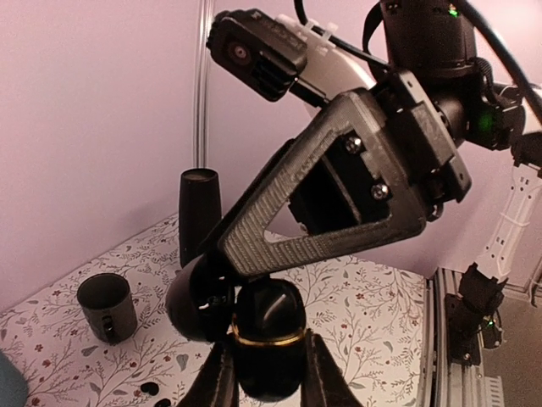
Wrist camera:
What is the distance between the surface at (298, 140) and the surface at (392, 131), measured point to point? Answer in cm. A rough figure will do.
4 cm
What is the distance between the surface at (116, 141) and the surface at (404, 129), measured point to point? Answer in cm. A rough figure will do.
63 cm
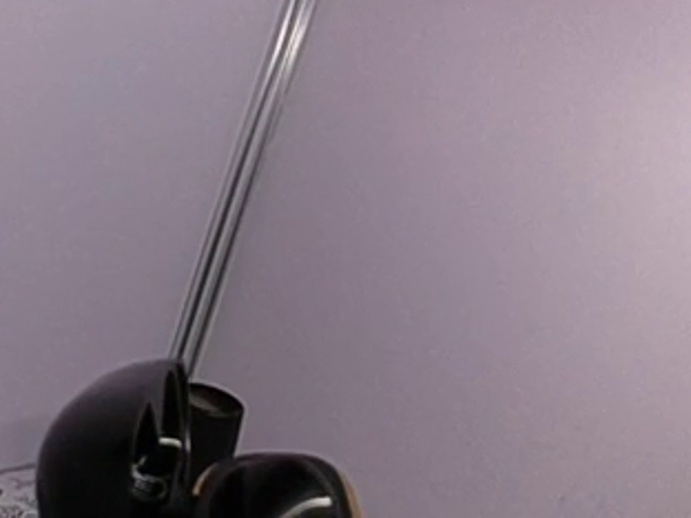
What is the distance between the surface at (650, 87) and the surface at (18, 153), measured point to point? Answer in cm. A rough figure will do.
68 cm
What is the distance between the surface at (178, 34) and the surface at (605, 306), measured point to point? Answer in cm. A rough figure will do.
57 cm
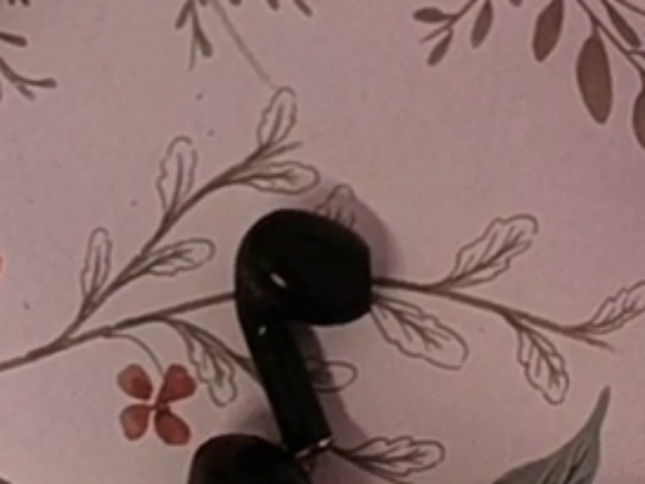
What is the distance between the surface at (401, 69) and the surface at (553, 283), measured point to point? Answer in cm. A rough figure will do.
4 cm
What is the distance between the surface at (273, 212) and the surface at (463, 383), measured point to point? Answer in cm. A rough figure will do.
3 cm
